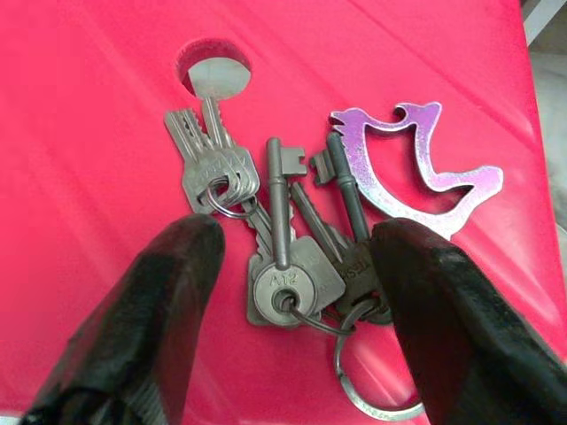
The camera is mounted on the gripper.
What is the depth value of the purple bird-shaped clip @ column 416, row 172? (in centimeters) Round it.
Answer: Roughly 13 centimeters from the viewpoint.
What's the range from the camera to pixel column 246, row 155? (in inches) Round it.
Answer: Depth: 5 inches.
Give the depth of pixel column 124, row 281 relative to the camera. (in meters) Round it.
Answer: The depth is 0.06 meters.
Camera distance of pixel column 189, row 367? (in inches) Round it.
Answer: Depth: 3 inches.
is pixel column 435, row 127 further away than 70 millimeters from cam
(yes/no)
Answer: yes
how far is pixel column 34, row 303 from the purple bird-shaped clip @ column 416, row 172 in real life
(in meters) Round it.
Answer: Estimated: 0.14 meters.
